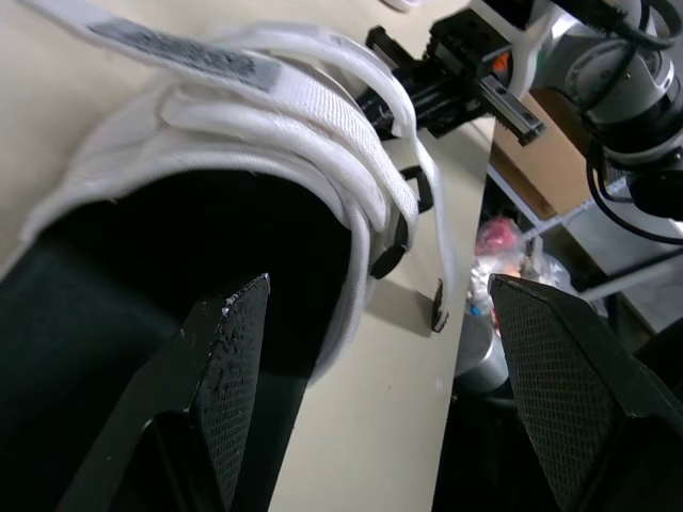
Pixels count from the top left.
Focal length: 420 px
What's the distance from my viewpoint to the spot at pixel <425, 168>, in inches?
I'd estimate 7.4 in.

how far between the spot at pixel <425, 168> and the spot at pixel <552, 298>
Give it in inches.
That's roughly 4.6 in.

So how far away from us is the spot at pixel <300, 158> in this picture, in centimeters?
Roughly 10.6 cm.

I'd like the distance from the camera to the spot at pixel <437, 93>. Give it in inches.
About 9.2 in.

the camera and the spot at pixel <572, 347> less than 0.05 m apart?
No.

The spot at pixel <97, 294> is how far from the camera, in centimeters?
Estimated at 11.6 cm.

